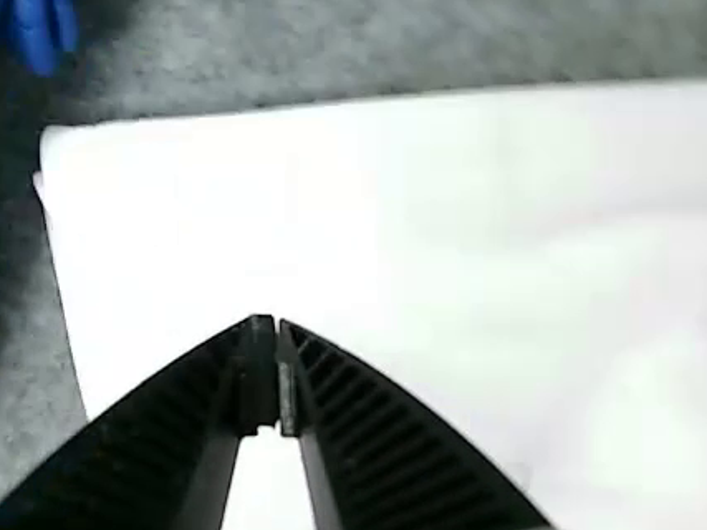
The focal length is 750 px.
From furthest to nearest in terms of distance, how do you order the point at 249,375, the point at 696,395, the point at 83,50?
the point at 696,395
the point at 83,50
the point at 249,375

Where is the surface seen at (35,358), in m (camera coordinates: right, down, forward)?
(-0.074, 0.022, 0.174)

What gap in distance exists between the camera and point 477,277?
0.175 metres

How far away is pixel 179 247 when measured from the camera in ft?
0.540

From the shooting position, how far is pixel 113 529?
82 mm

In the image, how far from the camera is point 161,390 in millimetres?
106

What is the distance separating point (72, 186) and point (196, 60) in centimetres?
3.9

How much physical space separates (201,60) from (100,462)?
3.43 inches

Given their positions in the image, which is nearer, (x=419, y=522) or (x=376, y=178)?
(x=419, y=522)

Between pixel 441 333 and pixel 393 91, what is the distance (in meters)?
0.059

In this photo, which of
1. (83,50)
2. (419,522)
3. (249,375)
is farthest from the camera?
(83,50)

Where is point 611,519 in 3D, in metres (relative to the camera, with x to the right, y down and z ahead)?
(0.067, 0.066, 0.207)

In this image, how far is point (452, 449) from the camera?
0.314 feet

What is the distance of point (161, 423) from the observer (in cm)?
9.9

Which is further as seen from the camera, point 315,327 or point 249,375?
point 315,327

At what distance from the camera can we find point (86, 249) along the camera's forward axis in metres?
0.163

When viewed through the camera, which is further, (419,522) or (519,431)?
(519,431)

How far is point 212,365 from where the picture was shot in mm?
114

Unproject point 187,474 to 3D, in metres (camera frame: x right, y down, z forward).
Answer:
(-0.020, 0.025, 0.091)

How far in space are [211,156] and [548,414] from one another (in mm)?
104

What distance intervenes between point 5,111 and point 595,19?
122mm

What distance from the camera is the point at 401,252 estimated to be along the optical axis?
0.559 ft
